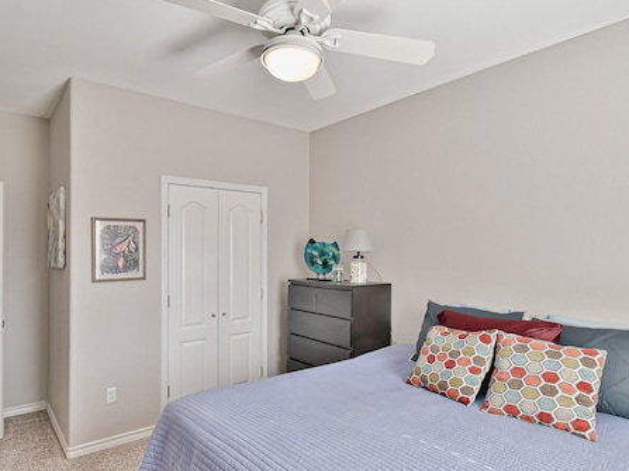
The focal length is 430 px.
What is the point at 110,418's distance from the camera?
9.61ft

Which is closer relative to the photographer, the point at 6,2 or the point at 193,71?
the point at 6,2

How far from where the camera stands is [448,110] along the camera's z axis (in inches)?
121

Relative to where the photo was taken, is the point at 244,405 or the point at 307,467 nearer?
the point at 307,467

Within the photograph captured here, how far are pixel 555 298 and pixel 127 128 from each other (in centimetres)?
304

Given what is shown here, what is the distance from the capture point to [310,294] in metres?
3.50

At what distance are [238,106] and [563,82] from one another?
2287mm

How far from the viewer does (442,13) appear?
2.22 meters

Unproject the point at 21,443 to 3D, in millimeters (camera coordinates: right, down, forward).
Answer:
(-2125, 1512, 2917)

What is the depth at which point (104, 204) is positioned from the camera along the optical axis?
2.94 m

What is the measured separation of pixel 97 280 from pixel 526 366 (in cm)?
264

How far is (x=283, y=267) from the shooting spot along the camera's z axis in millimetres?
4039

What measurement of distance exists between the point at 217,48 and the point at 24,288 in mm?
2712

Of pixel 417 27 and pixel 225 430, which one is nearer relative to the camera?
pixel 225 430

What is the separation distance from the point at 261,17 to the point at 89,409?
2720 mm

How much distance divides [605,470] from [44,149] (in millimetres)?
4286

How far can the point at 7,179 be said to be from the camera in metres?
3.46

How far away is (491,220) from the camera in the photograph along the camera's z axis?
2835 millimetres

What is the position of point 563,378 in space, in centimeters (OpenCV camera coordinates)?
(101, 59, 182)

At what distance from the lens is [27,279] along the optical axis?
354cm

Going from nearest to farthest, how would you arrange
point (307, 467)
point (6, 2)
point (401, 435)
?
point (307, 467)
point (401, 435)
point (6, 2)

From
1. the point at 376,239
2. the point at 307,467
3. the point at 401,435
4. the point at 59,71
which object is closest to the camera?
the point at 307,467

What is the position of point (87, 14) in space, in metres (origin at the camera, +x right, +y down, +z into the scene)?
(-1.16, -1.12, 2.10)
